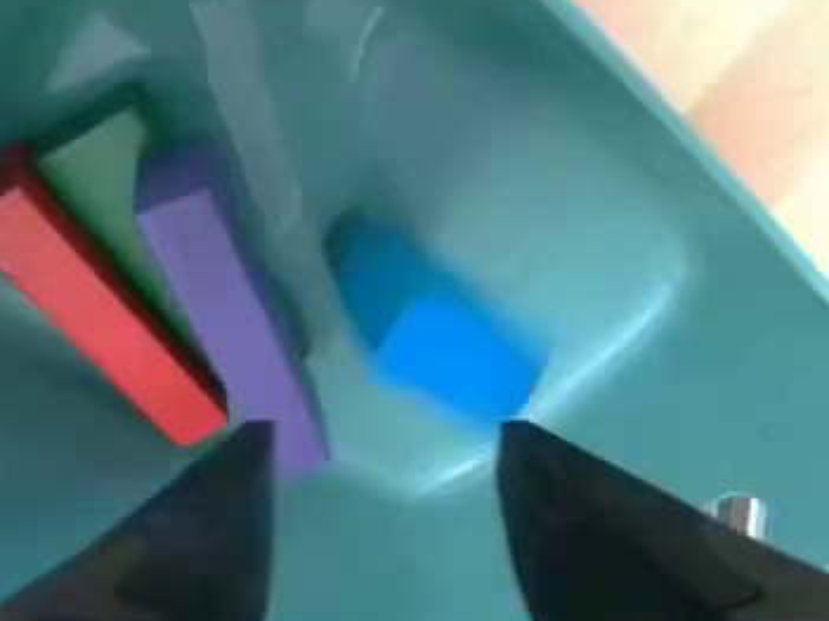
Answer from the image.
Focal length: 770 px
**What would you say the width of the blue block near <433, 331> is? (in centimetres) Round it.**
3

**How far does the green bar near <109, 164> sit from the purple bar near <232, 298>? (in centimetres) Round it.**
4

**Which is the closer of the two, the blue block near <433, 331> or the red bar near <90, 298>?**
red bar

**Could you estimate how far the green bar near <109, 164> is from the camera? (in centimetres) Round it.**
15

